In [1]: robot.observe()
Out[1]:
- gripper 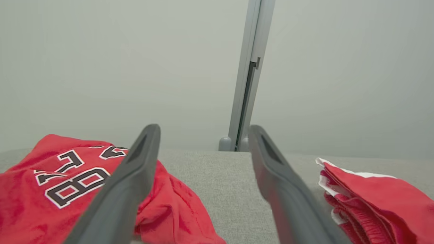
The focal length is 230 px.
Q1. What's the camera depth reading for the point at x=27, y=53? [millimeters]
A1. 594 millimeters

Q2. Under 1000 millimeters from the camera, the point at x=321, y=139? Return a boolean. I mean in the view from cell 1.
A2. true

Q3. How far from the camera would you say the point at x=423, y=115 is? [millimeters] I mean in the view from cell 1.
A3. 795 millimeters

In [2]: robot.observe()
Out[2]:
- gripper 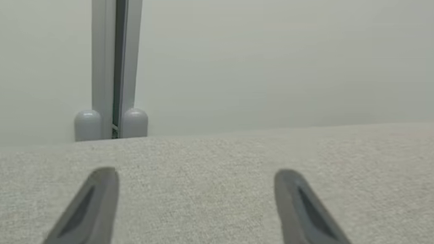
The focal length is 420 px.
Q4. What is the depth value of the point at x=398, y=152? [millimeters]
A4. 370 millimeters

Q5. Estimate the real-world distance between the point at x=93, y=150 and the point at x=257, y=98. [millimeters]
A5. 432 millimeters

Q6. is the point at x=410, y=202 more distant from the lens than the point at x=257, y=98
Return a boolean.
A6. false

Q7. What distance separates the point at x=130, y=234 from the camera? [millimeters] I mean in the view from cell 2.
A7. 222 millimeters

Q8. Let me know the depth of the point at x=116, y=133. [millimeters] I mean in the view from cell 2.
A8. 650 millimeters

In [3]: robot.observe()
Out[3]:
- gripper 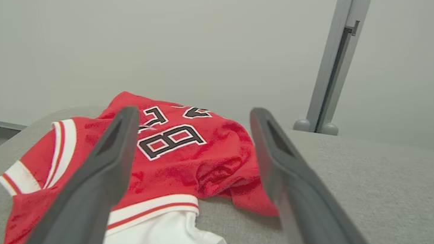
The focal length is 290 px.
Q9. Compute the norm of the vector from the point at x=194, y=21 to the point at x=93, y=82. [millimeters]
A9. 344 millimeters

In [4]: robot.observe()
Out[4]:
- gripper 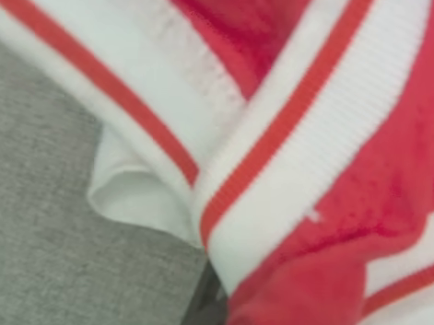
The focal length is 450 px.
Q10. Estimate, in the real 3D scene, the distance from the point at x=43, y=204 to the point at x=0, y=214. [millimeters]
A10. 12 millimeters

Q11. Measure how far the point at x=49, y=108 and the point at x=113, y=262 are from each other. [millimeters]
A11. 49 millimeters

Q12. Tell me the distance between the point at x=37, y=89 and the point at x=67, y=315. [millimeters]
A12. 66 millimeters

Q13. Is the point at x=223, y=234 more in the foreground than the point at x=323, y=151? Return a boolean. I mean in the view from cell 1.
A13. true

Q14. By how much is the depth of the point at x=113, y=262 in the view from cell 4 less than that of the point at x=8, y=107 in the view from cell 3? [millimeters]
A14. 760 millimeters

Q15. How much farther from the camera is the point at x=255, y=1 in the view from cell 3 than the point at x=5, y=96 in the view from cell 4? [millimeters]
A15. 516 millimeters

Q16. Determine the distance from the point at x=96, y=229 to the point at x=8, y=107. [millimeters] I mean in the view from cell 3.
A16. 1031 millimeters

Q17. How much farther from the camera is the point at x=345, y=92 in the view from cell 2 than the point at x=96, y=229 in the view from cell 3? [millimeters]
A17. 701 millimeters

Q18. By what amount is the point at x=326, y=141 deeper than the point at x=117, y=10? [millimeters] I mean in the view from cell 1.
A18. 226 millimeters

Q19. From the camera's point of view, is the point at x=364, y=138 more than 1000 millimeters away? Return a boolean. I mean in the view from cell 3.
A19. false

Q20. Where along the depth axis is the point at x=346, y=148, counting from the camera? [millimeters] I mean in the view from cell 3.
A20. 438 millimeters

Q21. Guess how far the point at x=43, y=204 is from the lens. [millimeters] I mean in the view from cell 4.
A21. 129 millimeters

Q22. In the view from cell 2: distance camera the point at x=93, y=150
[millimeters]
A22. 313 millimeters

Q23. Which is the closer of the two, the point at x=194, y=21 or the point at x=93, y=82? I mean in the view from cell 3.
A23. the point at x=194, y=21

